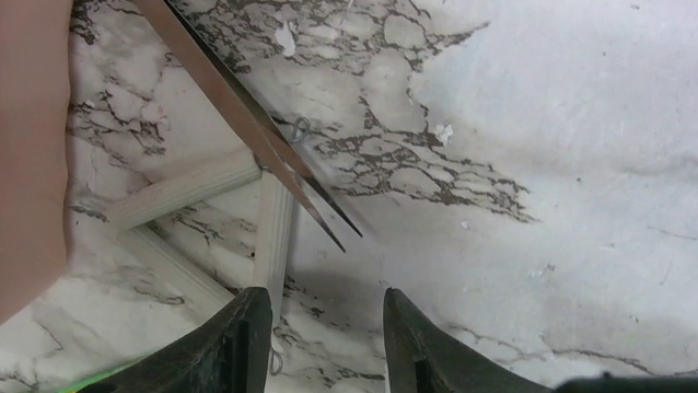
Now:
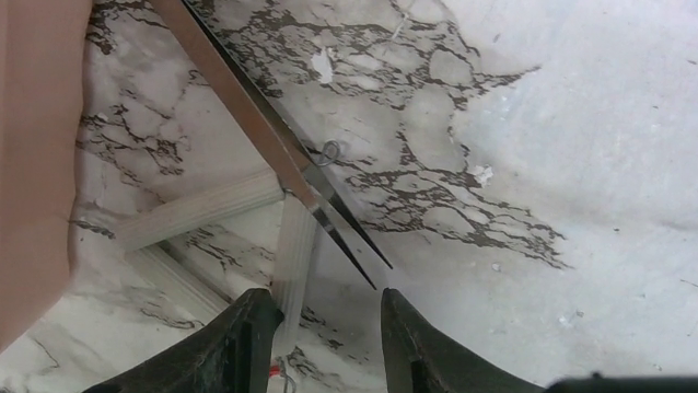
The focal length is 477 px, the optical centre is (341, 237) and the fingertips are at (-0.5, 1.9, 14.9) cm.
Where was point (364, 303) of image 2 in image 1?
[341, 269]
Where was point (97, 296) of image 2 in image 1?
[94, 277]
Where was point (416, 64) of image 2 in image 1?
[371, 30]
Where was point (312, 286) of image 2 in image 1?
[292, 257]
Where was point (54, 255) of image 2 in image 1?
[51, 239]
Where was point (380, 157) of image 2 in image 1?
[345, 122]
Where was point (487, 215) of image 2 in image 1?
[451, 173]
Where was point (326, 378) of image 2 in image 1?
[311, 346]
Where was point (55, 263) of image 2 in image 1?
[52, 247]
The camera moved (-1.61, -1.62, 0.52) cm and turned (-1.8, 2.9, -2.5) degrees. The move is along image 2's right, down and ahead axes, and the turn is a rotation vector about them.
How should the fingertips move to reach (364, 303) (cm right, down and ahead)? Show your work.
Match in image 1: (341, 269)
Lens distortion: small
Corrected for the turn = (341, 269) rotated by (1.8, -2.9, 2.5) degrees = (316, 253)
Shift in y = 253 - 303 = -50 px
Pixels from centre = 253 - 237 = 16 px
Depth = (focal length × move down - pixels from centre × move ahead) / shift = (477 × (-1.62) - 16 × 0.52) / (-50) = (-772.74 - 8.32) / (-50) = -781.06 / (-50) = 15.6 cm
Right of the camera = (x - centre x) × depth / focal length = (364 - 341) × 15.6 / 477 = 0.8 cm
Down from the camera = (y - centre y) × depth / focal length = (303 - 237) × 15.6 / 477 = 2.2 cm
Offset = (right, down, depth) - fingertips = (0.8, 2.2, 15.6) - (-0.5, 1.9, 14.9) = (1.3, 0.3, 0.7) cm
Between the fingers? yes
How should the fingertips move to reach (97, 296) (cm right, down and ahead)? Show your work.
Match in image 1: (94, 277)
Lens distortion: small
Corrected for the turn = (94, 277) rotated by (1.8, -2.9, 2.5) degrees = (62, 251)
Shift in y = 251 - 296 = -45 px
Pixels from centre = 251 - 237 = 14 px
Depth = (focal length × move down - pixels from centre × move ahead) / shift = (477 × (-1.62) - 14 × 0.52) / (-45) = (-772.74 - 7.28) / (-45) = -780.02 / (-45) = 17.3 cm
Right of the camera = (x - centre x) × depth / focal length = (97 - 341) × 17.3 / 477 = -8.8 cm
Down from the camera = (y - centre y) × depth / focal length = (296 - 237) × 17.3 / 477 = 2.1 cm
Offset = (right, down, depth) - fingertips = (-8.8, 2.1, 17.3) - (-0.5, 1.9, 14.9) = (-8.3, 0.2, 2.4) cm
Between the fingers? no
